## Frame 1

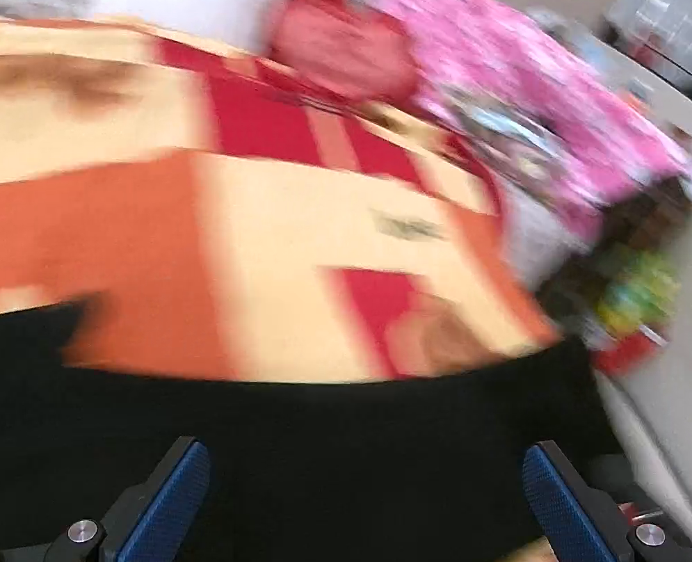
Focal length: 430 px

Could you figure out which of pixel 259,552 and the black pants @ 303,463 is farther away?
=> the black pants @ 303,463
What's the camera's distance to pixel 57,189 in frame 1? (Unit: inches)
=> 9.3 in
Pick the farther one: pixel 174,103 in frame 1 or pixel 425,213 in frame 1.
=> pixel 425,213 in frame 1
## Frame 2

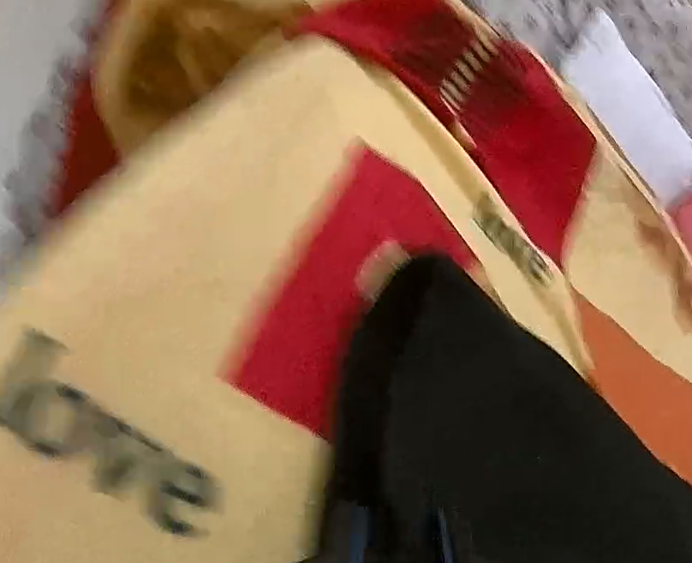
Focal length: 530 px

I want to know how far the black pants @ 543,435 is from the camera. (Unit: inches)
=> 7.0 in
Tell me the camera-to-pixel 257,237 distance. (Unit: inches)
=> 6.7 in
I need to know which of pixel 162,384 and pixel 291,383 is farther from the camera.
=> pixel 291,383
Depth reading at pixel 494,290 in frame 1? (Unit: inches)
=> 15.7 in
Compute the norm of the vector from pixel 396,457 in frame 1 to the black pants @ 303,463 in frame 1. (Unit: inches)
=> 2.1 in
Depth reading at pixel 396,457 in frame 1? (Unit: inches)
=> 8.2 in
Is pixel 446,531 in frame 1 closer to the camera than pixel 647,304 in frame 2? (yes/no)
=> yes
